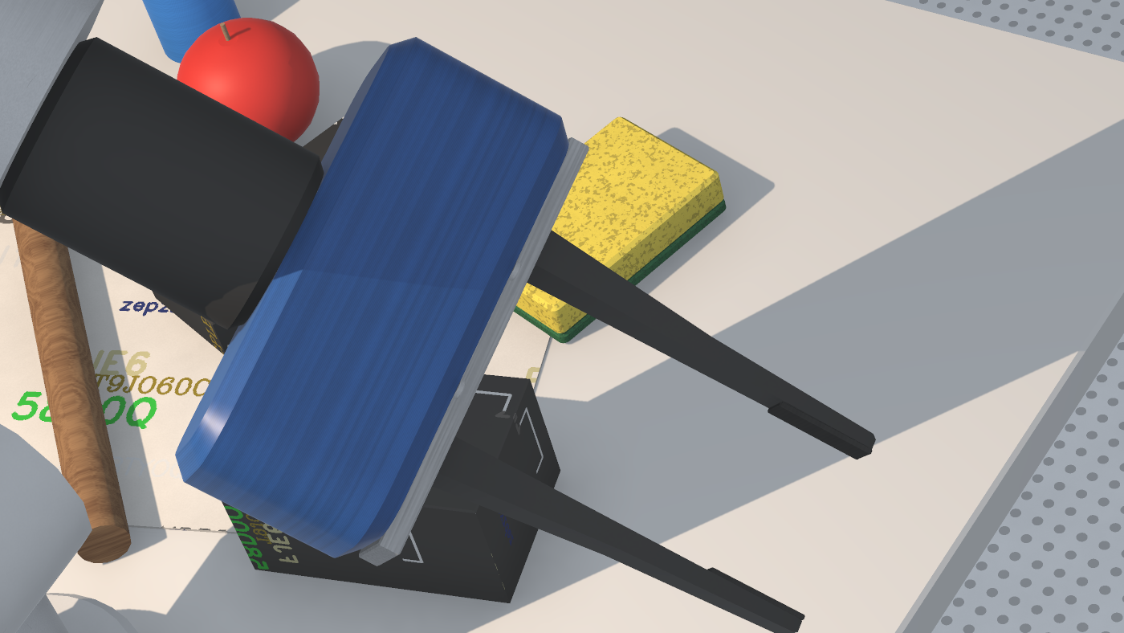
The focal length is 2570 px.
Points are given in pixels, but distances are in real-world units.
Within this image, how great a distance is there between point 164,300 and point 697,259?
26.5 cm

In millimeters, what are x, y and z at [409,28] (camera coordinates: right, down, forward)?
(-82, -155, 1386)

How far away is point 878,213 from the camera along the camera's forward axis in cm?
121.8

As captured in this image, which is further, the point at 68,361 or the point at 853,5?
the point at 853,5

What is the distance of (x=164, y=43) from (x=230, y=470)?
82.6cm

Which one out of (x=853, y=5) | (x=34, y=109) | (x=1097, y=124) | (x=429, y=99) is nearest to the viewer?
(x=34, y=109)

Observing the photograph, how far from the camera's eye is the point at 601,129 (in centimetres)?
125.9

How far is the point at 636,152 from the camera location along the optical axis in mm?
1243

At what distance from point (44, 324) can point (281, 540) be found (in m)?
0.206

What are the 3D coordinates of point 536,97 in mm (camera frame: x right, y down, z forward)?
(-13, -113, 1326)

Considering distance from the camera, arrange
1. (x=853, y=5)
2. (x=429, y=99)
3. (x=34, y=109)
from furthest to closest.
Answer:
(x=853, y=5) → (x=429, y=99) → (x=34, y=109)

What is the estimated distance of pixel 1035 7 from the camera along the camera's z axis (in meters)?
2.455

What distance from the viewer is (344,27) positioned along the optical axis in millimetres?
1399

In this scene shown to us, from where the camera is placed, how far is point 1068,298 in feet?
3.796

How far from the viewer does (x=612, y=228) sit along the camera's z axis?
1.211m

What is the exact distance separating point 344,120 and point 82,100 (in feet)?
0.266

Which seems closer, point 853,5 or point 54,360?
point 54,360

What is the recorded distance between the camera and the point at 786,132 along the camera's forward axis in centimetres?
126.9

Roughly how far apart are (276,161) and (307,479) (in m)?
0.078

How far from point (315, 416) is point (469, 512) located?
45.3 cm

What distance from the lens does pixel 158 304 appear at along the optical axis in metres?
1.279

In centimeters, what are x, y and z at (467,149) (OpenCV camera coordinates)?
(-2.3, -4.1, 63.8)
